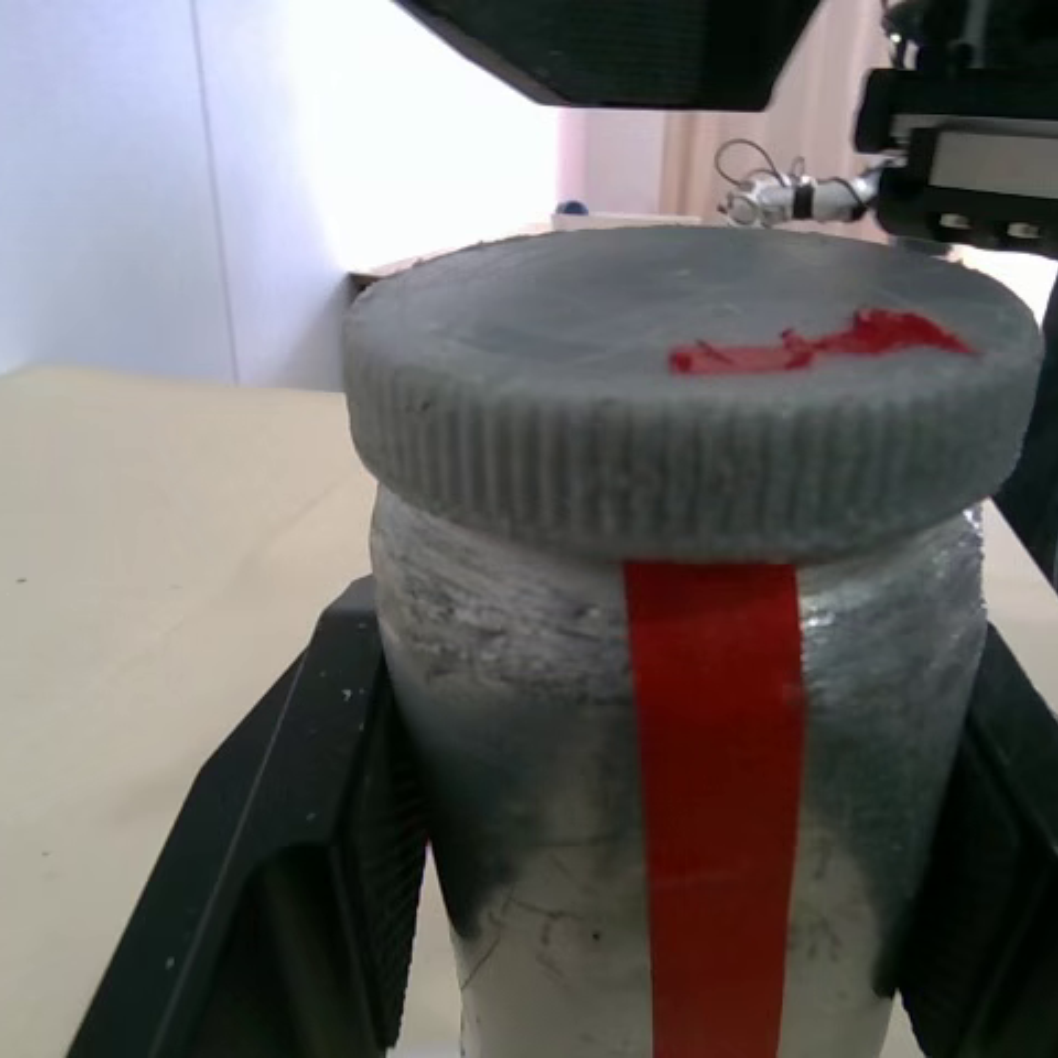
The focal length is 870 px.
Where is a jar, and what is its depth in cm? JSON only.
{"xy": [693, 730], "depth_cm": 5.7}
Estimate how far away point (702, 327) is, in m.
0.06
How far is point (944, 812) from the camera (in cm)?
6.7
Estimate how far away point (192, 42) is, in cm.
90.0
